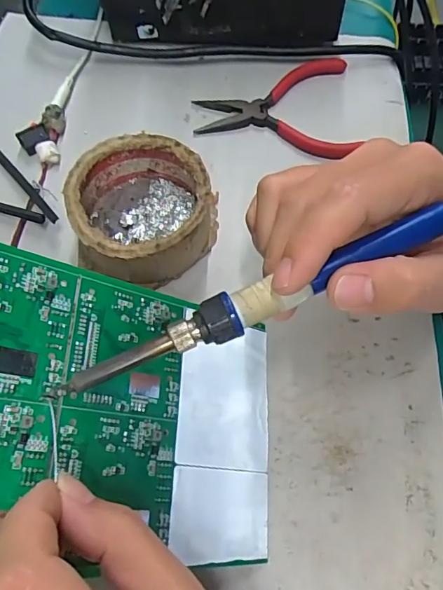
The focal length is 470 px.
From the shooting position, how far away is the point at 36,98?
36.4cm

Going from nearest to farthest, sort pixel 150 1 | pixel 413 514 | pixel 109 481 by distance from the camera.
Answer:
1. pixel 109 481
2. pixel 413 514
3. pixel 150 1

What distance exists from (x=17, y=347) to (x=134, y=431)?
64 millimetres

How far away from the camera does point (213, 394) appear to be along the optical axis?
249 mm

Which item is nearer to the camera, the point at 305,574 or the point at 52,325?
the point at 52,325

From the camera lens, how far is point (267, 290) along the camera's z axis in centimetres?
18.9

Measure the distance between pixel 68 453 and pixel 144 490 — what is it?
40 mm

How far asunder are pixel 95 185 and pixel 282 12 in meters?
0.197

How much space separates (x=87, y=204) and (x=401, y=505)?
10.25 inches

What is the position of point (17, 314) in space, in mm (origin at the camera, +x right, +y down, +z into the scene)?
(-86, 8, 197)

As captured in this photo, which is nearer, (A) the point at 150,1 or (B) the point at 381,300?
(B) the point at 381,300

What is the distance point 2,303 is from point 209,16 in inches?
10.90

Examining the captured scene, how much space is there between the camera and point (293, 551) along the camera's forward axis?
0.242 m

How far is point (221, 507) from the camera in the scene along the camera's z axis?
0.759 ft

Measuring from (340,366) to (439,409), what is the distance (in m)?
0.061

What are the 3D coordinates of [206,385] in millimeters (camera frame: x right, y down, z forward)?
(-8, 48, 248)

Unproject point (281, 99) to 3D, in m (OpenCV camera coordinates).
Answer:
(0.045, -0.146, 0.351)

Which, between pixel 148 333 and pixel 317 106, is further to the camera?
pixel 317 106

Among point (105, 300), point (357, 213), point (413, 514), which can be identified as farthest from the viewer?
point (413, 514)

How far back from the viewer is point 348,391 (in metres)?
0.276

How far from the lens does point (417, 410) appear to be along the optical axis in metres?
0.272

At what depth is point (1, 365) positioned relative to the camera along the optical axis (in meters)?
0.187

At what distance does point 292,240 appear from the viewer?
0.184m
